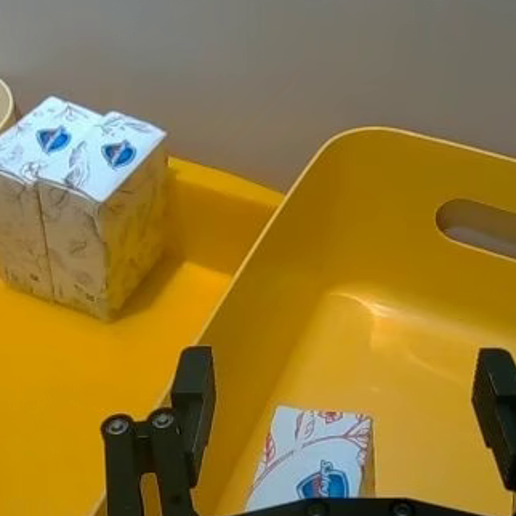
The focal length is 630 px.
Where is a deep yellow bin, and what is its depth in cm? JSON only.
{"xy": [356, 306], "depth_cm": 37.8}
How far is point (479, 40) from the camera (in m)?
0.271
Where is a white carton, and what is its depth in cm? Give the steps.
Position in the image: (321, 454)
Edge pixels: (262, 458), (374, 458)
Size in pixels = 374 - 262 = 112 px
Real size ≈ 3.8 cm
Distance from the camera = focal length * real size / size in pixels = 630 * 3.8 / 112 = 21.4 cm
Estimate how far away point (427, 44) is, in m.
0.280
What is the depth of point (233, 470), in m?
0.297
